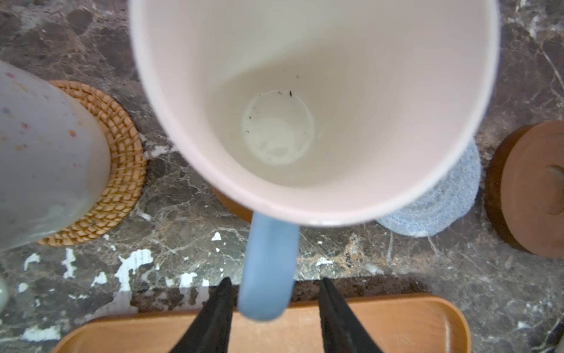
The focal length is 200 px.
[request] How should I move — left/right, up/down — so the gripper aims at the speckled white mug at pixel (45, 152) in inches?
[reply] Left 4.0 in / up 2.3 in
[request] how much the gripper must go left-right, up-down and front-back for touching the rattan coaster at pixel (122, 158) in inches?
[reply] Left 4.2 in / up 1.4 in / forward 2.6 in
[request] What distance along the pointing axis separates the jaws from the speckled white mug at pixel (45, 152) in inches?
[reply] 0.8 in
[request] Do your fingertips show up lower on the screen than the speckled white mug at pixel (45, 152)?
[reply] Yes
